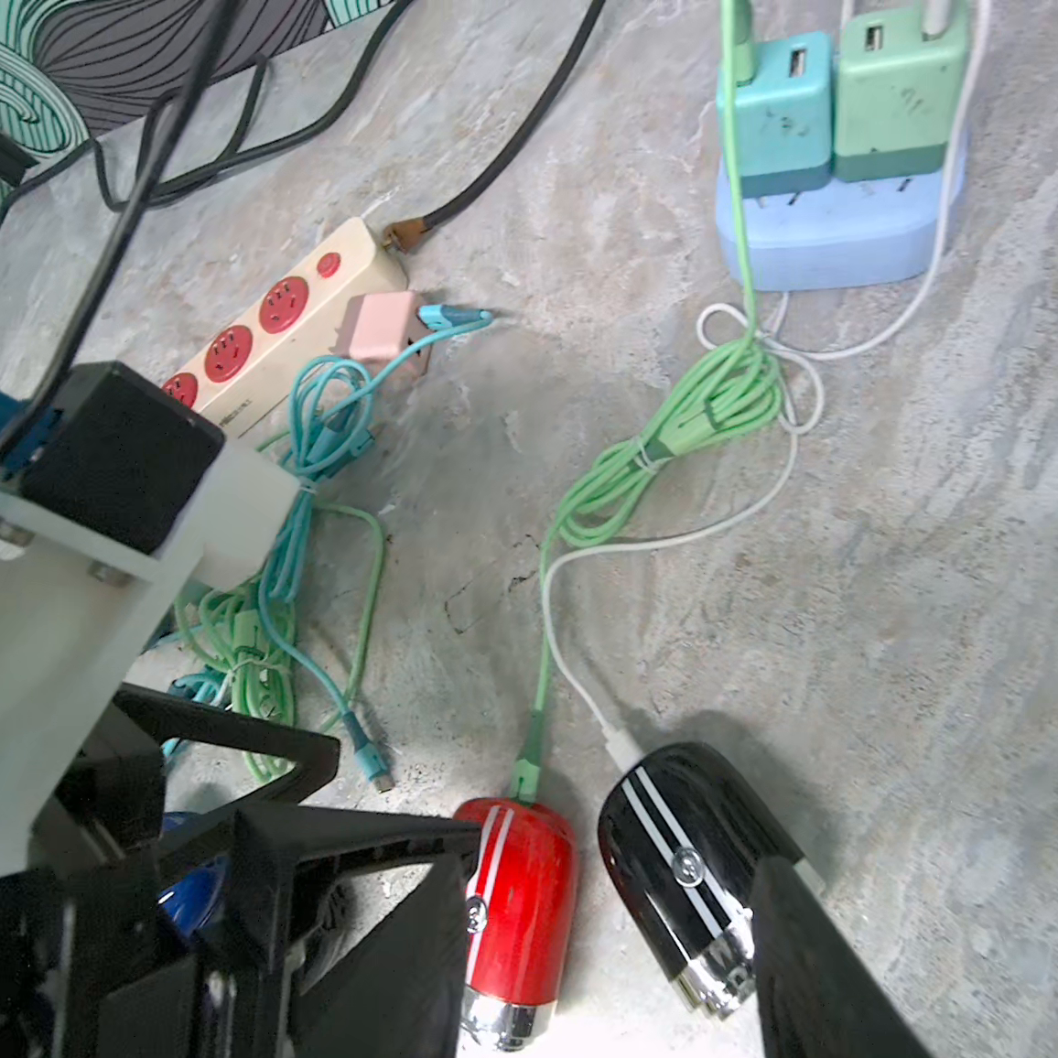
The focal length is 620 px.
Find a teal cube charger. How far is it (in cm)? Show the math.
Location: (773, 105)
Endpoints: (736, 114), (832, 116)
Apparent size = sqrt((832 - 736)^2 + (116 - 114)^2) = 96 px
True size ≈ 3.5 cm
Depth = focal length * true size / apparent size = 620 * 3.5 / 96 = 22.6 cm
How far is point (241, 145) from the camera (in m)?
0.516
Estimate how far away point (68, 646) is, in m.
0.125
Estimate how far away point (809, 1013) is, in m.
0.070
